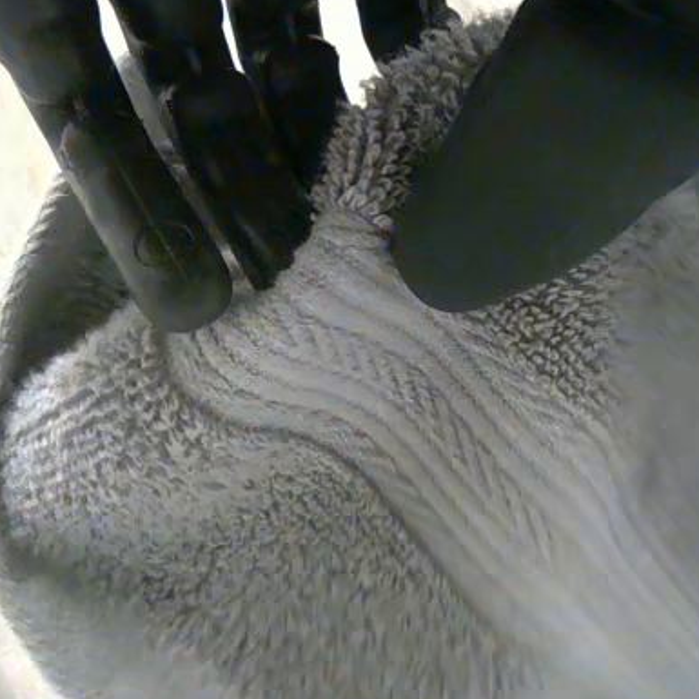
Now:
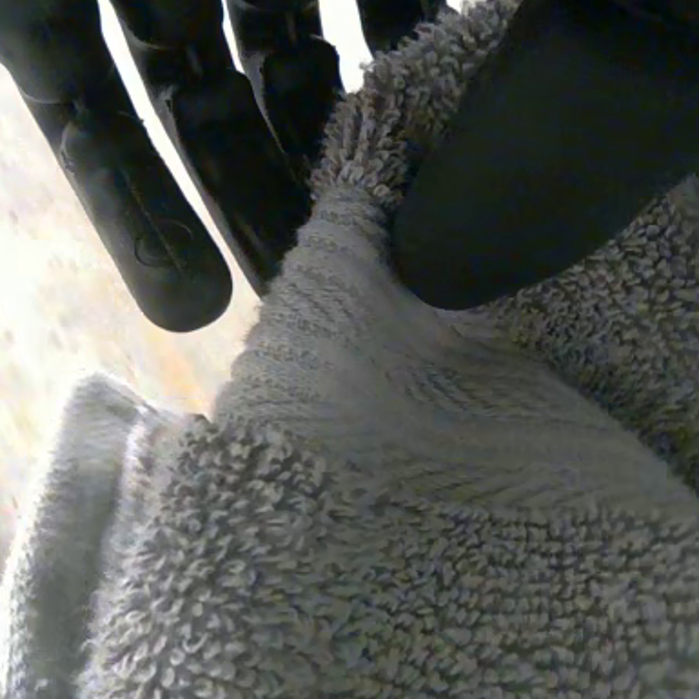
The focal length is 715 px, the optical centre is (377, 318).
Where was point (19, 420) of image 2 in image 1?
out of view
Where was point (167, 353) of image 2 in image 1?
[49, 179]
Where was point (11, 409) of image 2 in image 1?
out of view
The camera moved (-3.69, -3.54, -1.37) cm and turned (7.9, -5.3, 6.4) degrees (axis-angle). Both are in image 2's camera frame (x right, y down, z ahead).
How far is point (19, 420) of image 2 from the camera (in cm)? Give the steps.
Match in image 1: out of view, so can't triangulate
Depth by eye ≈ 62.8 cm
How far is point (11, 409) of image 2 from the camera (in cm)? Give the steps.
Match in image 1: out of view, so can't triangulate
Depth by eye ≈ 63.1 cm
